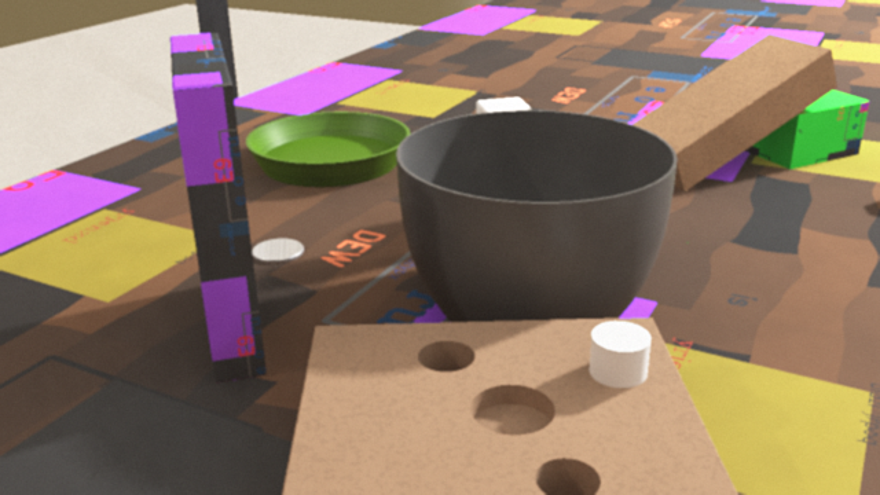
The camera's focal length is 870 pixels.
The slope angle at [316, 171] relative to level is 66 deg.
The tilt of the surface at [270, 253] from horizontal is 2 deg.
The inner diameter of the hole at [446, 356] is 19 millimetres.
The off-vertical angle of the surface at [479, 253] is 6 deg.
